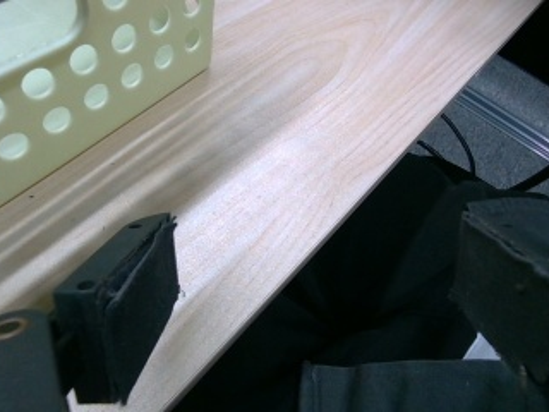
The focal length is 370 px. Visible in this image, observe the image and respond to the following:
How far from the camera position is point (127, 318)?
0.071 meters

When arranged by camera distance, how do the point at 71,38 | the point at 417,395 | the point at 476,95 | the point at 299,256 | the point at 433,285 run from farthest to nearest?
the point at 476,95
the point at 433,285
the point at 417,395
the point at 299,256
the point at 71,38

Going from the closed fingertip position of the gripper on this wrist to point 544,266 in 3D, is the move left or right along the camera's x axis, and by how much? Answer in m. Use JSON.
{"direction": "right", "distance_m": 0.034}

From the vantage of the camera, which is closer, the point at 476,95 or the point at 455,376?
the point at 455,376

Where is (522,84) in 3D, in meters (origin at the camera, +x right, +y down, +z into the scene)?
(0.844, -0.412, 1.231)

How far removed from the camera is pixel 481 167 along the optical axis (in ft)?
3.361

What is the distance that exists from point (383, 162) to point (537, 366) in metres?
0.107

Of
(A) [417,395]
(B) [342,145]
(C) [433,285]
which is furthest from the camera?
(C) [433,285]

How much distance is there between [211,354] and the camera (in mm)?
114

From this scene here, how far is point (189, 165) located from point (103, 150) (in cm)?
3.3

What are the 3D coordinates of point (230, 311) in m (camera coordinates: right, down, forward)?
(-0.014, 0.034, 0.120)

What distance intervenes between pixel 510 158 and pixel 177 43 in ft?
3.829

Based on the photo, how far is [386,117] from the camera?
174 mm

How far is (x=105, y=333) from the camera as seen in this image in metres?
0.064

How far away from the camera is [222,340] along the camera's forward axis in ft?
0.379

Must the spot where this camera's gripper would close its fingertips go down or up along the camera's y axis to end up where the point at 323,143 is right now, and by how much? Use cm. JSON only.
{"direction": "up", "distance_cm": 3.5}

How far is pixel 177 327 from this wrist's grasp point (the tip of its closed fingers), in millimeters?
53

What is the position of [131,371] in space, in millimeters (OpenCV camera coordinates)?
(-28, 32, 74)

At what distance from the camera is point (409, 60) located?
0.647ft

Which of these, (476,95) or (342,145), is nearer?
(342,145)

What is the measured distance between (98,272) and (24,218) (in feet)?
0.250

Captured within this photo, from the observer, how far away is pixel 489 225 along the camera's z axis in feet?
0.262

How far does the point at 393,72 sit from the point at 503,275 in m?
0.145

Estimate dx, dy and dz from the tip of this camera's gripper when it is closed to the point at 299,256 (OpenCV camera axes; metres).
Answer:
(-0.004, 0.011, 0.020)

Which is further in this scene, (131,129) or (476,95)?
(476,95)

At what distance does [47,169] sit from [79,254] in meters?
0.035

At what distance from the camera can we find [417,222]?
11.30 inches
